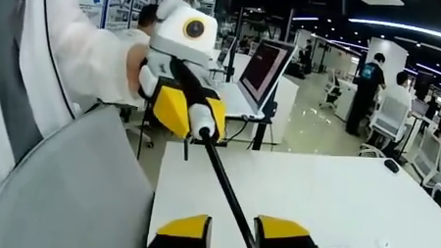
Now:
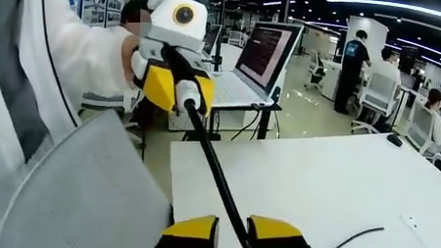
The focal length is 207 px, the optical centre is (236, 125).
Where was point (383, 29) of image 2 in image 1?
[403, 53]
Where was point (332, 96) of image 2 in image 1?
[345, 117]
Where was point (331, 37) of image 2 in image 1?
[353, 58]
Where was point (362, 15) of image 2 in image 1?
[382, 37]
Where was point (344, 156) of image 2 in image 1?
[331, 175]
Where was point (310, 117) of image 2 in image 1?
[319, 135]
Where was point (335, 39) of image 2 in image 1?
[356, 60]
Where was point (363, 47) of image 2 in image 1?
[379, 70]
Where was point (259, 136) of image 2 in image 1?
[254, 147]
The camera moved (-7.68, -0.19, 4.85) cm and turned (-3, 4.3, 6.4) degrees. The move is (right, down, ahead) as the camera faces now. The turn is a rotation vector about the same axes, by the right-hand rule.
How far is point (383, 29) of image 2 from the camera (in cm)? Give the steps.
In image 1: (403, 53)
Lens distortion: too large to triangulate
Depth ≈ 439.5 cm
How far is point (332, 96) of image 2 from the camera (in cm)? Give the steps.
In image 1: (345, 117)
Lens distortion: too large to triangulate
Depth ≈ 382.2 cm
